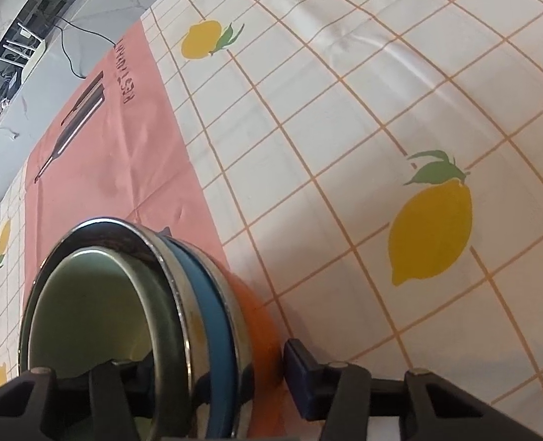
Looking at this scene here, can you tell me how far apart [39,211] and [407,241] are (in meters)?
0.431

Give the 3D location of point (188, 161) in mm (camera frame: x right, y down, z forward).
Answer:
(-60, -44, 268)

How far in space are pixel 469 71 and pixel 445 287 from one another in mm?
117

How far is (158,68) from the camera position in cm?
34.5

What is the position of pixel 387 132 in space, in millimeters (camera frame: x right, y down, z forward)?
(62, -48, 189)

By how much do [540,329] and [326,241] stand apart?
4.49 inches

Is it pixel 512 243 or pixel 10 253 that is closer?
pixel 512 243

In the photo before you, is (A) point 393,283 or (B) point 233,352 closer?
(B) point 233,352

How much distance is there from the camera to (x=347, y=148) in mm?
199

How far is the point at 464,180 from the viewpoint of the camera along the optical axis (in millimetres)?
159

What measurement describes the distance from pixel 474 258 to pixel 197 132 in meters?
0.210

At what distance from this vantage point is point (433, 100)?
0.587ft

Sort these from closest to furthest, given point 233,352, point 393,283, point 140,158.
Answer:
point 233,352
point 393,283
point 140,158

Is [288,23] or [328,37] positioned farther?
[288,23]

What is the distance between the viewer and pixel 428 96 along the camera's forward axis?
0.181 meters

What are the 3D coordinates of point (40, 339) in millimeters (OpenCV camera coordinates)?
(-101, 51, 135)

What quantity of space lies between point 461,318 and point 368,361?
46 mm

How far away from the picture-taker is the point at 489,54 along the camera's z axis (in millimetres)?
167

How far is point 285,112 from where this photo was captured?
23.2 cm

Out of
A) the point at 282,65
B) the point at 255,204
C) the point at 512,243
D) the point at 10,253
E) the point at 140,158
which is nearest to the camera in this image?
the point at 512,243

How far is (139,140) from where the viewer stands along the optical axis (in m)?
0.316

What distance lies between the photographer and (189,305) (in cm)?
10.4

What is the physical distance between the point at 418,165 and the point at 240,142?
0.391ft
